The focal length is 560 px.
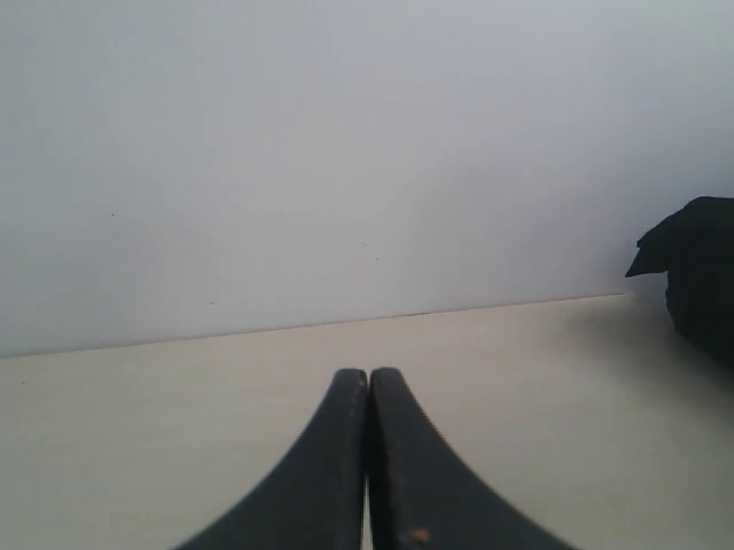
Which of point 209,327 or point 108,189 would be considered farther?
point 209,327

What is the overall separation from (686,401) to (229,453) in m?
0.418

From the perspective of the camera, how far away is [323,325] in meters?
0.710

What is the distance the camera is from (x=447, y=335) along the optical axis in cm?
67.3

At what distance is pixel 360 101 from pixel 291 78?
3.08 inches

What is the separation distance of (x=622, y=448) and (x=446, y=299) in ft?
0.992

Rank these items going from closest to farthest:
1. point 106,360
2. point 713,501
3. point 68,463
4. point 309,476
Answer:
point 309,476 → point 713,501 → point 68,463 → point 106,360

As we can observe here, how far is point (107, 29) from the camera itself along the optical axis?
562 mm

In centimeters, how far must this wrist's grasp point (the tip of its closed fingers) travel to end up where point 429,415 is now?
42.6

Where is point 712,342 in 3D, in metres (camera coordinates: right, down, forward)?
(0.356, 0.091, 0.585)

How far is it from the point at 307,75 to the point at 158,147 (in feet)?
0.584

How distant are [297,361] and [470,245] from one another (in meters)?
0.259

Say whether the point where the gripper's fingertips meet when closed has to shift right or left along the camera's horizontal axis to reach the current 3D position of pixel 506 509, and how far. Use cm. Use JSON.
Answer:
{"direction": "right", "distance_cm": 1.8}

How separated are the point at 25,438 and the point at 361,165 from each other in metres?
0.429

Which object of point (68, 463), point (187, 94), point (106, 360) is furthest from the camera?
point (106, 360)

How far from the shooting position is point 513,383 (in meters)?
0.571

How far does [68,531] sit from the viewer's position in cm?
41.2

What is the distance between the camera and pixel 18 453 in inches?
19.74

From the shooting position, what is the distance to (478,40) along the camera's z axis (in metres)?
0.619

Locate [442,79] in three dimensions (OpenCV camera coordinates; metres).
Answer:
(0.085, -0.193, 0.629)

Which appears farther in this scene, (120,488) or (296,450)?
(120,488)

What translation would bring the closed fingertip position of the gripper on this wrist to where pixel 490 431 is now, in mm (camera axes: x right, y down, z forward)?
(110, 125, 378)

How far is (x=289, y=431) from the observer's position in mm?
512

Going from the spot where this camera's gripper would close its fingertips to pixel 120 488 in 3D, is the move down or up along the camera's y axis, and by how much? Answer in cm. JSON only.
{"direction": "down", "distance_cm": 15.5}

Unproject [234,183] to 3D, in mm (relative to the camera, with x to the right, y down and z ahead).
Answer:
(-147, -78, 638)

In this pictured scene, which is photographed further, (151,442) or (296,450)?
(151,442)

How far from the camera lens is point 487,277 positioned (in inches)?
28.91
